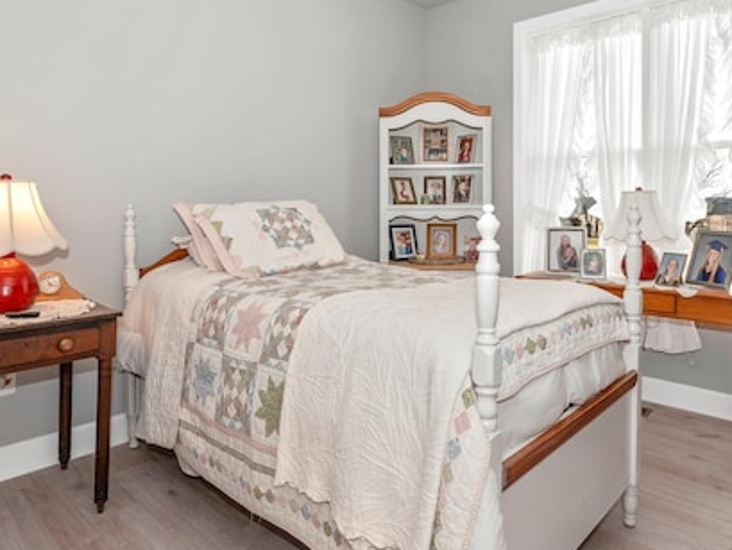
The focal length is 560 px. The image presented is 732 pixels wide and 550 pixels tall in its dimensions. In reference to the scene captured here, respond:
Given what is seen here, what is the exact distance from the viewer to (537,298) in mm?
1785

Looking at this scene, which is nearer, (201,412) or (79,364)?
(201,412)

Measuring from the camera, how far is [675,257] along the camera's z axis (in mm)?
2871

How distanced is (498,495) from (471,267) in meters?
2.42

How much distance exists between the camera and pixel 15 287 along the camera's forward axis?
2.11 m

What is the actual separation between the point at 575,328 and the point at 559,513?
525 mm

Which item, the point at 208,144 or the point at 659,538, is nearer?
the point at 659,538

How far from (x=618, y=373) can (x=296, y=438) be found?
1141 mm

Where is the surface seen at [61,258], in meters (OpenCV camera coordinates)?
(-1.38, -0.09, 2.67)

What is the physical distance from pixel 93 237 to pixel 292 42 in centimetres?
165

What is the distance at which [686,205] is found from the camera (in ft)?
9.95

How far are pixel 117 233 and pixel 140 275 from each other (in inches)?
9.0

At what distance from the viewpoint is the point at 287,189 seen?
3.48m

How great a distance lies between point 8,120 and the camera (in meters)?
2.44

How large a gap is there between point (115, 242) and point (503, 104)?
2.65 m

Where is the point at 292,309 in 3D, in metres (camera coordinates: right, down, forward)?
(-0.24, 0.11, 1.92)

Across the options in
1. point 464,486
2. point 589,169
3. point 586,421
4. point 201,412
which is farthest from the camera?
point 589,169

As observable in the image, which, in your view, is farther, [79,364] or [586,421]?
[79,364]

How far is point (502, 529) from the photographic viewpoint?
1.33 meters

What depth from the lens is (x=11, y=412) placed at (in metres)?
2.63

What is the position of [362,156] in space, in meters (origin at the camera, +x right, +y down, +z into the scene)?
(-0.02, -0.84, 3.91)

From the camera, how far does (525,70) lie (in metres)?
3.66

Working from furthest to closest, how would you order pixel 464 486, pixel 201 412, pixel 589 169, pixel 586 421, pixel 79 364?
pixel 589 169 > pixel 79 364 > pixel 201 412 > pixel 586 421 > pixel 464 486
